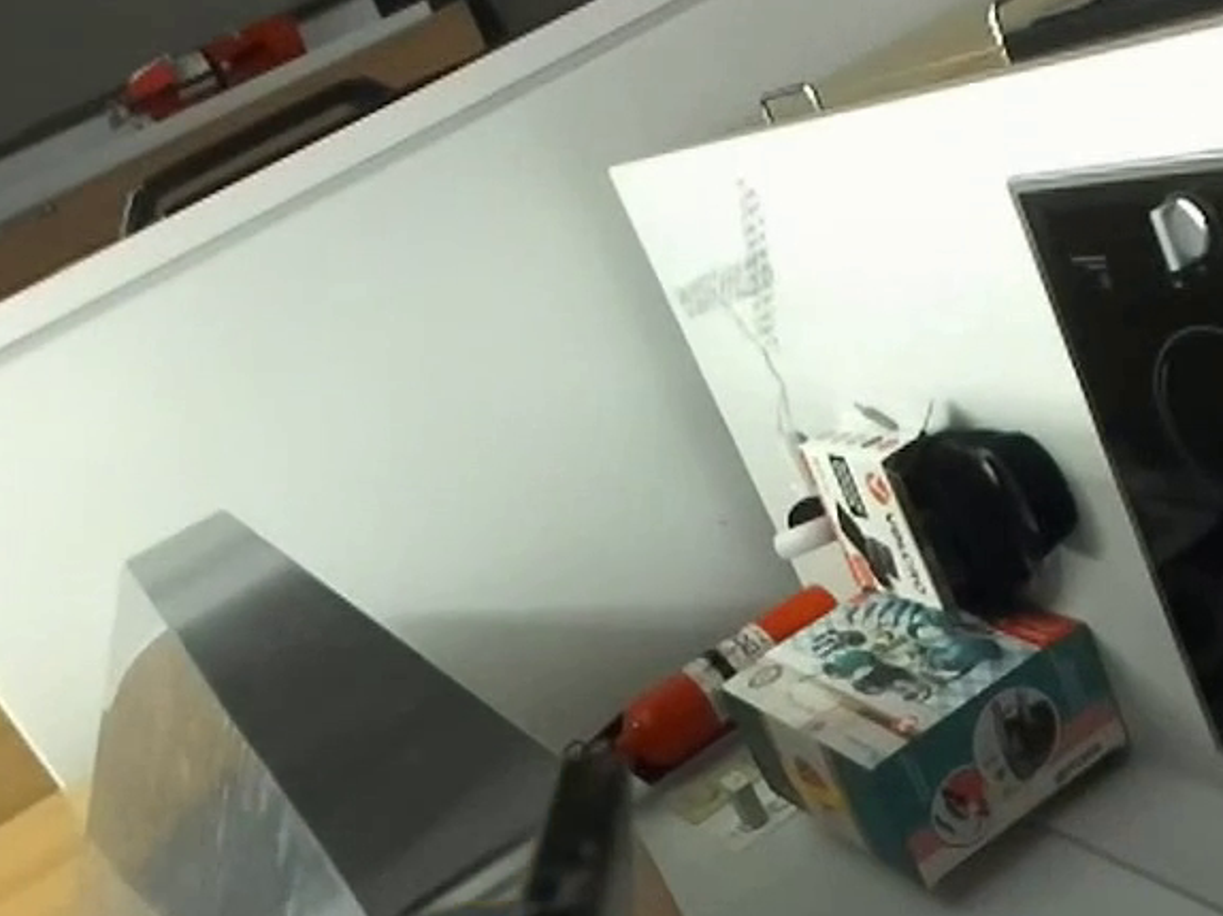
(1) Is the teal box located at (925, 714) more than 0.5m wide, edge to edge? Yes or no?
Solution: No
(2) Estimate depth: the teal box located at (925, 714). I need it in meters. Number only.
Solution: 1.33
